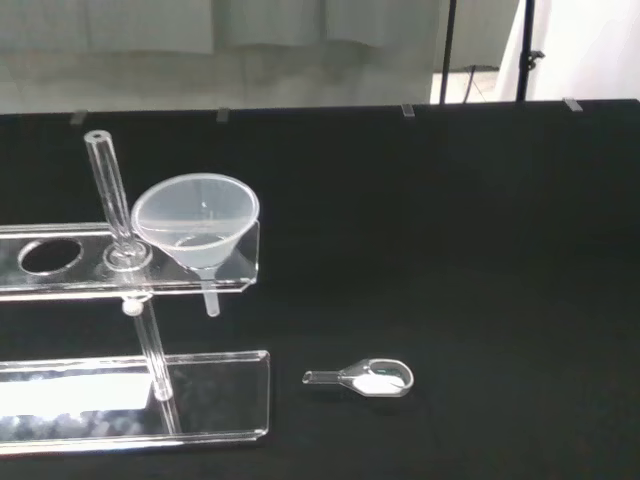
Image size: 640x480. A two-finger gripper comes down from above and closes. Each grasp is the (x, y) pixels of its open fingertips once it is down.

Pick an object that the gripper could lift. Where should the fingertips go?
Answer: [[365, 406], [368, 355]]

